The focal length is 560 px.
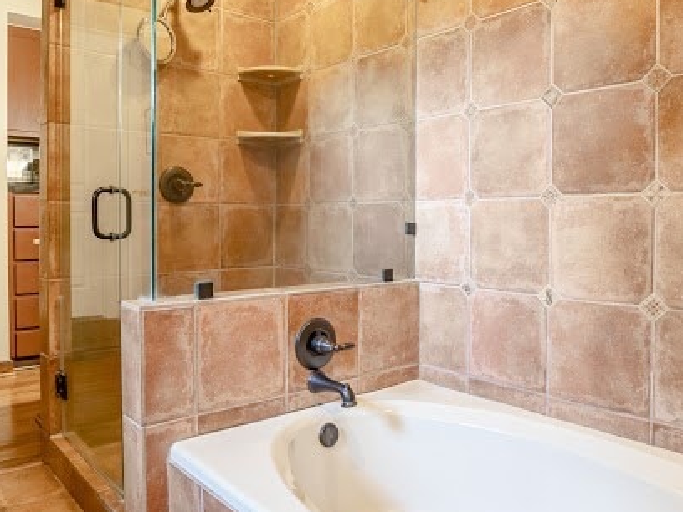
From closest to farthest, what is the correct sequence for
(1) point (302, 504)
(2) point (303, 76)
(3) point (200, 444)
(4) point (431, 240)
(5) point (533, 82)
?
(1) point (302, 504), (3) point (200, 444), (5) point (533, 82), (4) point (431, 240), (2) point (303, 76)

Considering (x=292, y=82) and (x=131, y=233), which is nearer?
(x=131, y=233)

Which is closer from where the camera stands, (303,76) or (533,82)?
(533,82)

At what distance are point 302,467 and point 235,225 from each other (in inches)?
48.0

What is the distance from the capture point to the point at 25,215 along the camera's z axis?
3.63m

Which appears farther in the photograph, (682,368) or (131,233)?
(131,233)

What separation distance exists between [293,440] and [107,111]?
51.3 inches

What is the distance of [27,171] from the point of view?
151 inches

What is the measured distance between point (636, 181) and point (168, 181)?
4.87 feet

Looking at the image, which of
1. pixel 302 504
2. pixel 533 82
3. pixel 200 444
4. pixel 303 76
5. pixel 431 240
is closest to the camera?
pixel 302 504

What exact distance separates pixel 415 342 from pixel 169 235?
3.10ft

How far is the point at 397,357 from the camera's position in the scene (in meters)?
1.96

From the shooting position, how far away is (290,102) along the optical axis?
99.2 inches

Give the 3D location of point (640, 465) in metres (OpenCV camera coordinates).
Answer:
(0.67, 0.47, 1.35)

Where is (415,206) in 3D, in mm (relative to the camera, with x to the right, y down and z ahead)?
(261, -179, 2021)

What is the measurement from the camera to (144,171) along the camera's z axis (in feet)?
5.56

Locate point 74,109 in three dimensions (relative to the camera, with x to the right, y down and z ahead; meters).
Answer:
(-1.06, -0.58, 2.13)

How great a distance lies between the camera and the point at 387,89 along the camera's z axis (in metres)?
2.15

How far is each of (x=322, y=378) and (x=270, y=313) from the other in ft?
0.80

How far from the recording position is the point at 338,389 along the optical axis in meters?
1.63

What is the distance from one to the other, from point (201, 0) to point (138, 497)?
1.91 m

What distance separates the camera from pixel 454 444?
5.34ft

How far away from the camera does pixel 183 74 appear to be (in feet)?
7.19
